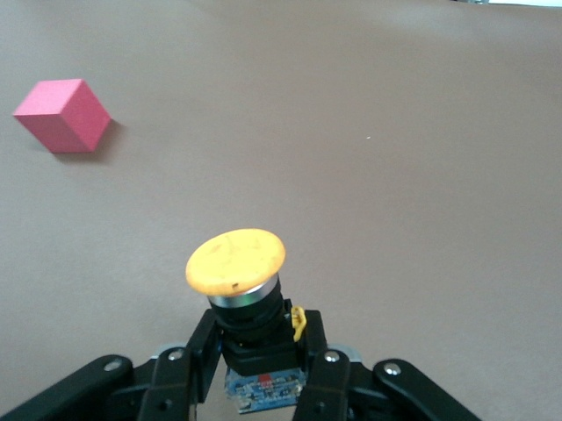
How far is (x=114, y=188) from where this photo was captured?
1.194 feet

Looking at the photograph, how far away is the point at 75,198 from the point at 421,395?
38.3cm

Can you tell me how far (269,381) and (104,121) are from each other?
393mm

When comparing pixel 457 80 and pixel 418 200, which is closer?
pixel 418 200

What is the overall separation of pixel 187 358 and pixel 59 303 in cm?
24.7

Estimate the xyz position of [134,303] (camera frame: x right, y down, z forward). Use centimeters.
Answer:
(-12.6, 7.6, 28.7)

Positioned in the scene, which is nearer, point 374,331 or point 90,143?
point 374,331

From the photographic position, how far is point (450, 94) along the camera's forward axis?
1.200 feet

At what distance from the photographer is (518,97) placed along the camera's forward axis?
0.35m

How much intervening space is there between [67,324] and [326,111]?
32.5 cm

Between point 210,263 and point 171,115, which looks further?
point 171,115

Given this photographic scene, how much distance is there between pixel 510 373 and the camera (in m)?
0.22

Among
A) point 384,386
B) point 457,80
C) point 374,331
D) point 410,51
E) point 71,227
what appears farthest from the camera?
point 410,51

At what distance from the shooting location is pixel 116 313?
284 mm

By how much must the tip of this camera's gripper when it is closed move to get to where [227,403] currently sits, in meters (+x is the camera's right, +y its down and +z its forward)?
(-0.029, 0.069, 0.071)

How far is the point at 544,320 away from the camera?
233 millimetres

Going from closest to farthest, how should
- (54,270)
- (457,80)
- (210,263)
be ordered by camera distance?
(210,263), (54,270), (457,80)

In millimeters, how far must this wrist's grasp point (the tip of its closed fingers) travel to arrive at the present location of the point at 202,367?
45

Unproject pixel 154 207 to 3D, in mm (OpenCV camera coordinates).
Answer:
(-129, -7, 341)

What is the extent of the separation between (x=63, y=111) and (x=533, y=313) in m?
0.46

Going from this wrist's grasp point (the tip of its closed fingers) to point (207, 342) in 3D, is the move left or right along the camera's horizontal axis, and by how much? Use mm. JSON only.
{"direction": "left", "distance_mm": 19}

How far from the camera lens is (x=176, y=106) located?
0.43 meters

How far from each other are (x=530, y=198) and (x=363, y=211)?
0.458 ft

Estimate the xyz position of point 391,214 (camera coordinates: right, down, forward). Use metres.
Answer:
(0.094, 0.000, 0.296)

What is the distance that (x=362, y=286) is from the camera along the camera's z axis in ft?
0.87

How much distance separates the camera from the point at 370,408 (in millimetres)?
105

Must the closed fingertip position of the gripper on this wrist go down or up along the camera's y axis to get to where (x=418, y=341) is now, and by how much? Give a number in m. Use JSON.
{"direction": "down", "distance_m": 0.027}
